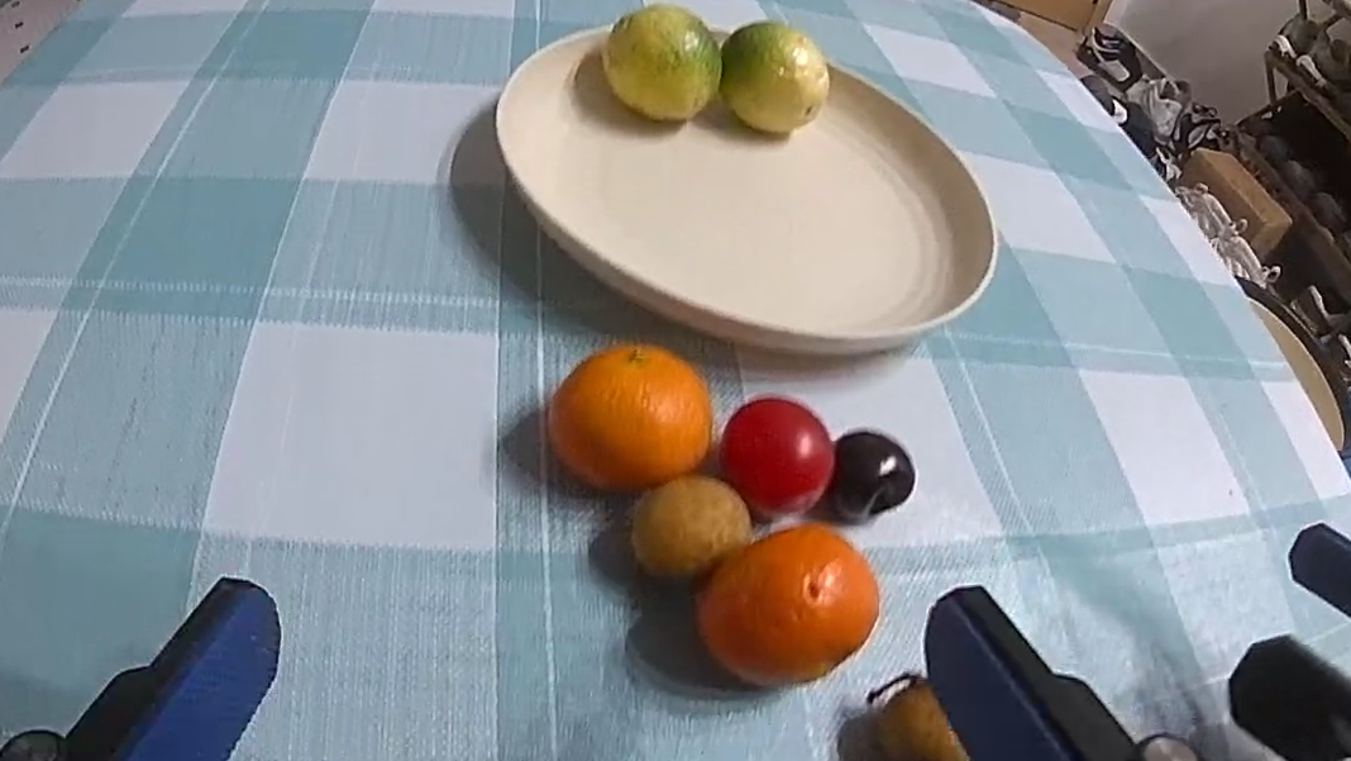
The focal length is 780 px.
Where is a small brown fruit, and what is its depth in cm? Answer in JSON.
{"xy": [690, 527], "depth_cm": 16.7}
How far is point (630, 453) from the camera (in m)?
0.18
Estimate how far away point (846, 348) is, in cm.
21.8
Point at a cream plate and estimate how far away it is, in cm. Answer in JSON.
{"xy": [750, 229], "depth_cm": 27.2}
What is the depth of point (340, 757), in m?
0.14
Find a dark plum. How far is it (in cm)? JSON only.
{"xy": [873, 476], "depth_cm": 19.1}
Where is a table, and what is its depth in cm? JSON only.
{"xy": [118, 331], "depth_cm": 20.3}
